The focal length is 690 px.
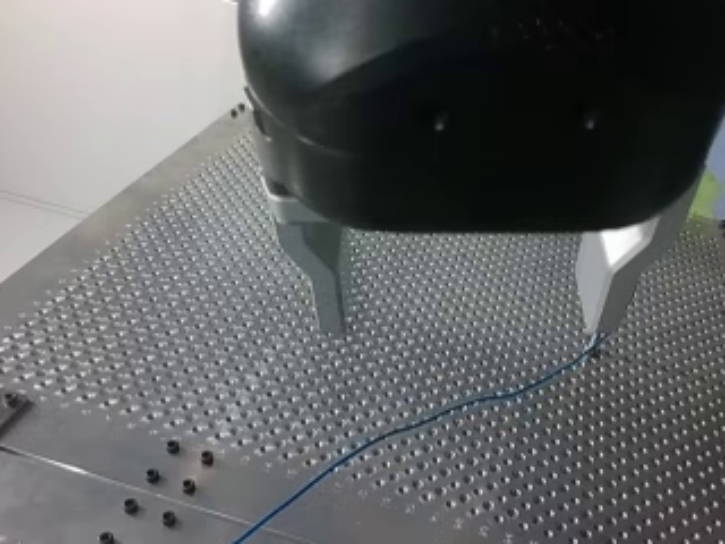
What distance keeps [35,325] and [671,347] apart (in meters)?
0.653

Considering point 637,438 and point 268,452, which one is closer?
point 268,452

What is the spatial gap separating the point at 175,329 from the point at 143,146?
4.210ft

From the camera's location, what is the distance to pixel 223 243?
0.815 meters

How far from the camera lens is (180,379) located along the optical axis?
63.0 cm

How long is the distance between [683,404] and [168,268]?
557 millimetres

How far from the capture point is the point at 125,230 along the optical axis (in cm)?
81.5

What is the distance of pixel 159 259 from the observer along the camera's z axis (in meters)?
0.776

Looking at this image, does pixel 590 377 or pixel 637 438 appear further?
pixel 590 377

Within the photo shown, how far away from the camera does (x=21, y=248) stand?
6.351 feet

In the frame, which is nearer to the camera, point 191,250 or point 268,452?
point 268,452

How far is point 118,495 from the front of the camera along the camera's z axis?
0.526m

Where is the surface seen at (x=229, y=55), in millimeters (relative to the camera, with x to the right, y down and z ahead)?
(-301, -495, 1626)

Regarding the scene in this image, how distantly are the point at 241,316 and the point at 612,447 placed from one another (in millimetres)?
383

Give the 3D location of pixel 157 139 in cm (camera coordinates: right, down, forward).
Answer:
(-52.2, -33.8, 182.2)

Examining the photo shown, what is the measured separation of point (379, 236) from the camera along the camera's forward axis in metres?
0.864

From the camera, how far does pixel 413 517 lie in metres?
0.533
